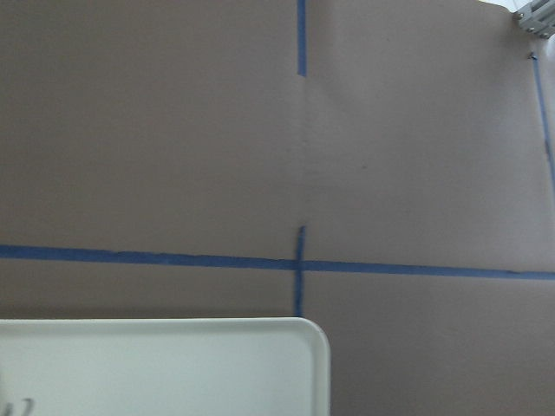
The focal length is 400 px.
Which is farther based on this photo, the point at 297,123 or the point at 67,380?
the point at 297,123

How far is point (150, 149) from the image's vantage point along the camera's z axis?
14.08 inches

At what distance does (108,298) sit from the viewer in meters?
0.318

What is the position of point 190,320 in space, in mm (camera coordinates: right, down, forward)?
(-71, 89, 328)

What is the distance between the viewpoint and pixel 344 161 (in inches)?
17.17

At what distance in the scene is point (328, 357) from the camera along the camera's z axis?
1.210 ft

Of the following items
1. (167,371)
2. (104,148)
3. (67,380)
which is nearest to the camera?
(67,380)

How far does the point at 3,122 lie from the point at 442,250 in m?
0.446

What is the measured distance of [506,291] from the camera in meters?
0.485

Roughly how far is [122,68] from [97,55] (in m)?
0.024

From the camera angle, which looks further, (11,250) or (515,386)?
(515,386)

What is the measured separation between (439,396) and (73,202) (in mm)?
397

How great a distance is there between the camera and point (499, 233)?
50.3 cm

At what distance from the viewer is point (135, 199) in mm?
343

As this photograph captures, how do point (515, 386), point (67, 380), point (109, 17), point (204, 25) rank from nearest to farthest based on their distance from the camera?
point (67, 380) → point (109, 17) → point (204, 25) → point (515, 386)

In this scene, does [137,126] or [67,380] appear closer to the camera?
[67,380]

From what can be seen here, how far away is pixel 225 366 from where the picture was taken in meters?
0.338

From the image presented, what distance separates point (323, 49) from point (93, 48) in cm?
24.1

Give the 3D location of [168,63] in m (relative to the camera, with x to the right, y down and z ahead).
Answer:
(-0.104, -0.139, 0.383)

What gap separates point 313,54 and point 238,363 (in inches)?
13.11

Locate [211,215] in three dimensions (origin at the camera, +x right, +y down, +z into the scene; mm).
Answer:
(-60, 5, 365)

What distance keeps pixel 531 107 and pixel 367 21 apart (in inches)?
11.28

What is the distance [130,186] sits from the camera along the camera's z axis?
0.344 meters
